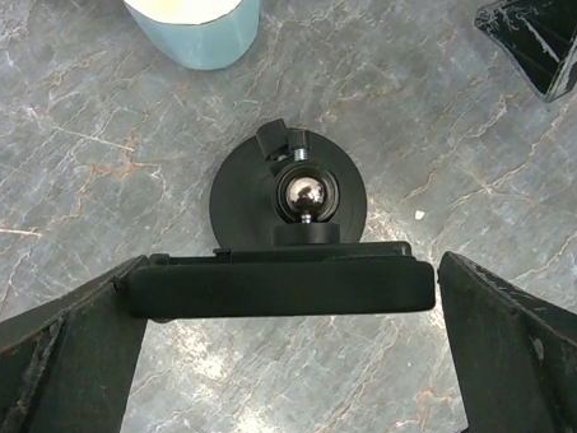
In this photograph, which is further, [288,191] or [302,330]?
[302,330]

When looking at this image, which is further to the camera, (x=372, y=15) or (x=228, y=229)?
(x=372, y=15)

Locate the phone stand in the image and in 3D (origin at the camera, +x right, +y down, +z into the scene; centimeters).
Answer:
(250,198), at (-2.6, -1.3, 34.7)

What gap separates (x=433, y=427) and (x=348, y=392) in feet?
0.22

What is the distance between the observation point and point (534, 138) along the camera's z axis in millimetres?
374

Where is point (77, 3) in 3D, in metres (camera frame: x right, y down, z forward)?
(-0.156, -0.157, 0.366)

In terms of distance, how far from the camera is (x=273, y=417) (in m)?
0.36

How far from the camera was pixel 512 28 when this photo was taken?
0.28 metres

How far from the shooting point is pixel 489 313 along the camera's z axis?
10.9 centimetres

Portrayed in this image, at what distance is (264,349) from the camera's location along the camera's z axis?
1.190 feet

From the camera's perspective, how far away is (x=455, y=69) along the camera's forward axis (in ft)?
1.23

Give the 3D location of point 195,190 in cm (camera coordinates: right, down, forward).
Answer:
(-6.7, -1.9, 36.4)

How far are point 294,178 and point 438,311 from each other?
22.2 cm

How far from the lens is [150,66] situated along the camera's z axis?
1.202 ft

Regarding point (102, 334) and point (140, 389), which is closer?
point (102, 334)

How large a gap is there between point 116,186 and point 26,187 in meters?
0.06

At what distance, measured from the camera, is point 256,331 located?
1.190 ft

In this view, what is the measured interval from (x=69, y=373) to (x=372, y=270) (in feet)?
0.22
